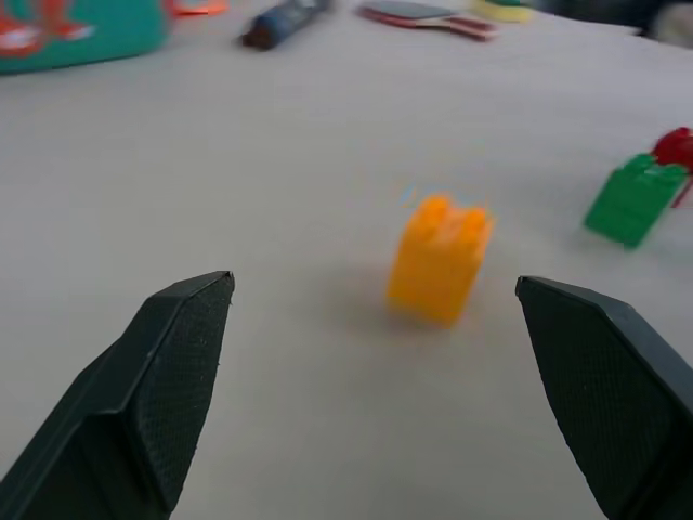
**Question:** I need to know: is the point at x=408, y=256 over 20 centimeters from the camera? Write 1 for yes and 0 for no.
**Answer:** 0

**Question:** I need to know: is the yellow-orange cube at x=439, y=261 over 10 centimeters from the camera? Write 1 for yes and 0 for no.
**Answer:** 1

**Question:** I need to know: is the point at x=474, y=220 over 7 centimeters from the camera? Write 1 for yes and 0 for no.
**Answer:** 1

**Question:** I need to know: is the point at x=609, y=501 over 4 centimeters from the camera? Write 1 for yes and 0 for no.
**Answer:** 1

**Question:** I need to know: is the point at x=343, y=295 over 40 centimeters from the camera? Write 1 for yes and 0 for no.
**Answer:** 0

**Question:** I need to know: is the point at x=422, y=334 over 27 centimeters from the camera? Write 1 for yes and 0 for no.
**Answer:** 0

